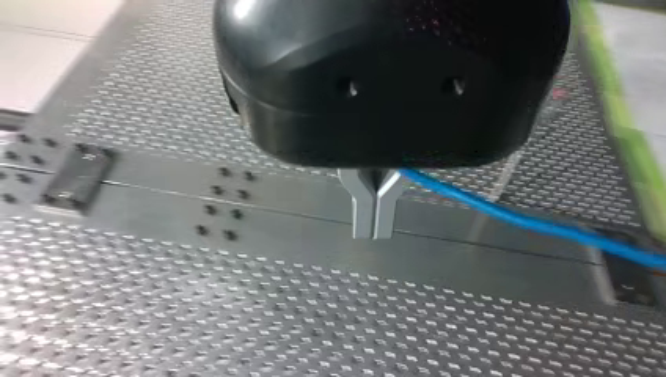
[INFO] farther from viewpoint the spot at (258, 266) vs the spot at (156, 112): the spot at (156, 112)
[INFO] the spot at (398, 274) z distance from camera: 51.1 centimetres
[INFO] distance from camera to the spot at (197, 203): 54.4 centimetres
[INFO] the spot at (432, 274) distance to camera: 51.5 centimetres
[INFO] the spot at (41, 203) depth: 51.7 centimetres
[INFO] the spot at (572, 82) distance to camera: 78.7 centimetres
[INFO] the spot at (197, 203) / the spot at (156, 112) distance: 17.1 centimetres
